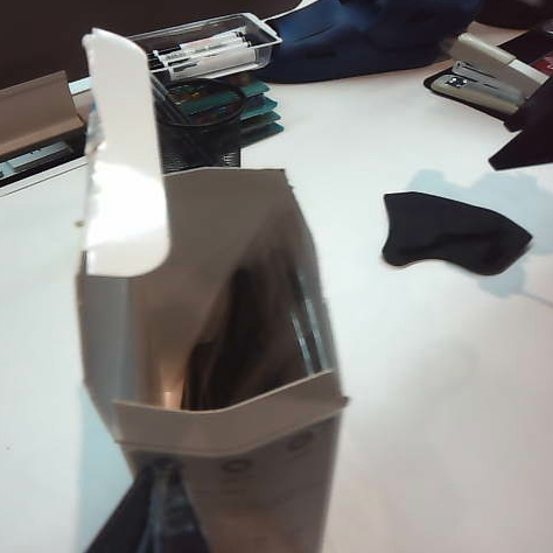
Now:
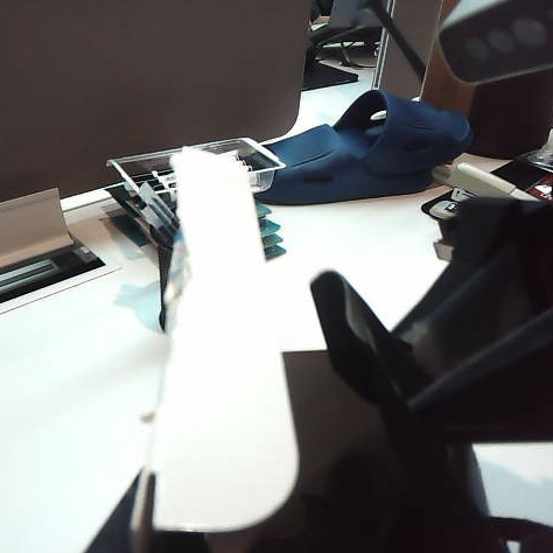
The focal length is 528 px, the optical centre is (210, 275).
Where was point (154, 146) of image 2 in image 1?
[156, 23]
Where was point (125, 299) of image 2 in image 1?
hidden
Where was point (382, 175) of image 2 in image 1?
[385, 49]
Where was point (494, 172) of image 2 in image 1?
[503, 43]
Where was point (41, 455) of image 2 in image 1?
[59, 303]
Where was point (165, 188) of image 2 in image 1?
[164, 67]
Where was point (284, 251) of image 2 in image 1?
[281, 128]
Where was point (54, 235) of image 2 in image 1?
[64, 117]
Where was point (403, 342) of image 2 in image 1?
moved
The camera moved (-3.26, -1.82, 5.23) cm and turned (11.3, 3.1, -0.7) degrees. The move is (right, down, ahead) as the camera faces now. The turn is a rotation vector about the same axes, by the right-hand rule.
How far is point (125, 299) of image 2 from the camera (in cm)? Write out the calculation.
Same point in image 1: hidden, so can't triangulate
Depth by eye ≈ 51.6 cm
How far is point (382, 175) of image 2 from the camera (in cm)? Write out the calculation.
Same point in image 1: (385, 49)
Lens distortion: small
Without the rotation = (385, 49) rotated by (-11.3, -3.1, 0.7) degrees = (346, 168)
Disparity in x = 346 − 382 = -36 px
Pixels from centre = 346 − 210 = 136 px
Depth = (focal length × move right − pixels from centre × move ahead) / disparity = (528 × (-3.26) − 136 × 5.23) / (-36) = (-1721.28 − 711.28) / (-36) = -2432.56 / (-36) = 67.6 cm
